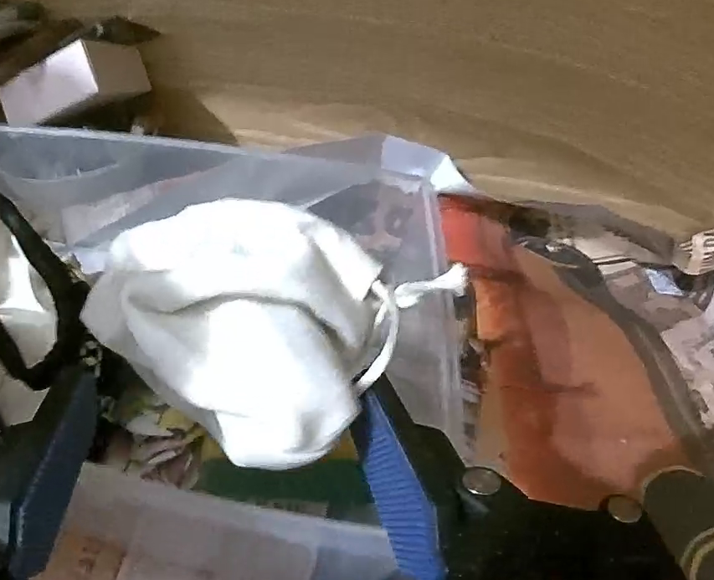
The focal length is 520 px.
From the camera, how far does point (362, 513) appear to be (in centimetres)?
17.9

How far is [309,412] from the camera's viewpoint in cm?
10.7

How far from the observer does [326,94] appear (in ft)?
1.002

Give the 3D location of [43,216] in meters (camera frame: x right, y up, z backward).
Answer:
(-0.175, 0.041, -0.251)

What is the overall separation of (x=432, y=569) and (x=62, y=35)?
0.313 m

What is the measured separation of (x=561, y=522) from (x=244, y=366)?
0.232 feet

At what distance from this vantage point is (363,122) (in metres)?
0.317

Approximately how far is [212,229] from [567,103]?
25.8 centimetres

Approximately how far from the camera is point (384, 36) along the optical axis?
0.911 ft

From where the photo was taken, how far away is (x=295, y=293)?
112mm

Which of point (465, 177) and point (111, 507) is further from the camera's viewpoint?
point (465, 177)

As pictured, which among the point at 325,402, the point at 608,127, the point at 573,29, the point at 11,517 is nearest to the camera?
the point at 11,517

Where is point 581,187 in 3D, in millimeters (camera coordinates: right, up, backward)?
(156, 64, -324)

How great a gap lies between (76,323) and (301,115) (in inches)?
8.78

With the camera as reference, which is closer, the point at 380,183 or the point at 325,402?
the point at 325,402

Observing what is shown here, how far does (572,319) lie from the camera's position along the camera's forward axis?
11.12 inches

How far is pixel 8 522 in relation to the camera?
5.8cm

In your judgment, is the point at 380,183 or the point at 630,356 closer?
the point at 380,183

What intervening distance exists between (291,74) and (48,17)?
179 mm

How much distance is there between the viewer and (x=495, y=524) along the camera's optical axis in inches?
3.06

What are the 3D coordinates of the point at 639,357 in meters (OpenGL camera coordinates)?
(0.165, -0.040, -0.265)

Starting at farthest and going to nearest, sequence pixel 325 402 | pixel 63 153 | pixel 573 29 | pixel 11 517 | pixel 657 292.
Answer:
pixel 657 292, pixel 573 29, pixel 63 153, pixel 325 402, pixel 11 517

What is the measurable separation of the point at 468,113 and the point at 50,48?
25.4cm
